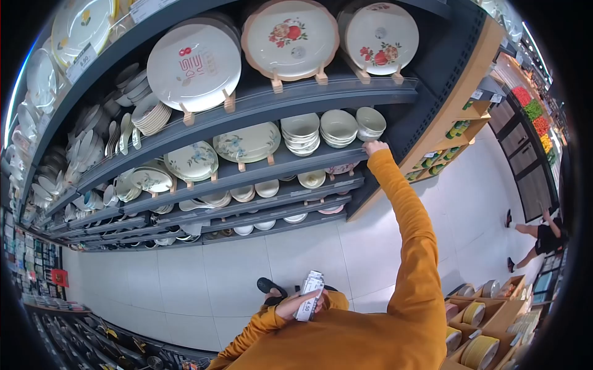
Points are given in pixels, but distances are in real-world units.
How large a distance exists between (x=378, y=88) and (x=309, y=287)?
50.9cm

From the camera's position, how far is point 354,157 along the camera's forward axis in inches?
27.83

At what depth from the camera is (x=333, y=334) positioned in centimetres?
24.4

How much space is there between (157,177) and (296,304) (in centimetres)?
67.4

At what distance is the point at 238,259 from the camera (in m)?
1.471

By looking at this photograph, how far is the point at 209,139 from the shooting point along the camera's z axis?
1.755 feet

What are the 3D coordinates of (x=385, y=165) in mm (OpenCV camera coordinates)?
(290, -70, 498)

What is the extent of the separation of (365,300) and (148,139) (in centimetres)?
170.8

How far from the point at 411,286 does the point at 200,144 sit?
2.186ft

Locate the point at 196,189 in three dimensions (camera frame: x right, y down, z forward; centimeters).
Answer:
(-34.2, 0.3, 67.0)

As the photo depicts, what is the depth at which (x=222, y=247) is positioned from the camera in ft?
4.861

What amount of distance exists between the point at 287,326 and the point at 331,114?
65.3cm

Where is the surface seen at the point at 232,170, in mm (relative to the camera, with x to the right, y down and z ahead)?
(-190, -68, 661)

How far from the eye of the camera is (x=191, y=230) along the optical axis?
1158 millimetres

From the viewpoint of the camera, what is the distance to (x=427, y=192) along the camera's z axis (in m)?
1.579

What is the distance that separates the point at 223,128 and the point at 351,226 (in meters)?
1.386

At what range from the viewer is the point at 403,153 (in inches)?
21.61

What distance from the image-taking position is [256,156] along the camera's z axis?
0.646 metres
